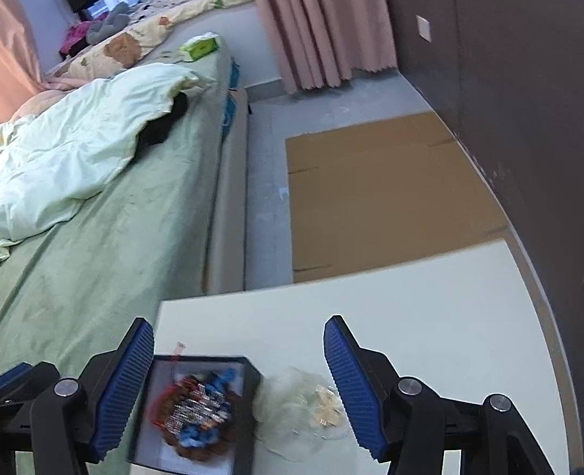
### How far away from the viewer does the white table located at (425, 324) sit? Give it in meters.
0.318

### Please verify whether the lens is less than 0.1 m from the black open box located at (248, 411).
no

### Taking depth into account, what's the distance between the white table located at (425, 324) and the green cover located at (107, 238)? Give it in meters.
0.537

